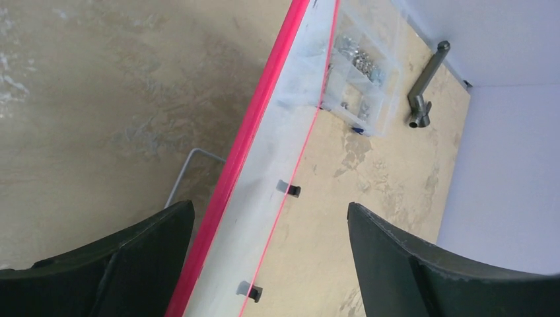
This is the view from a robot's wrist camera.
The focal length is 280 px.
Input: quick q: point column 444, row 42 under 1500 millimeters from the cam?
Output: Yep
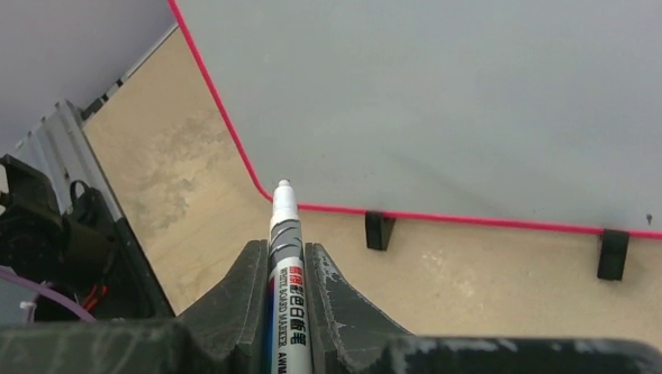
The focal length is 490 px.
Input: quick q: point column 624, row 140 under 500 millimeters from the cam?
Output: Yep
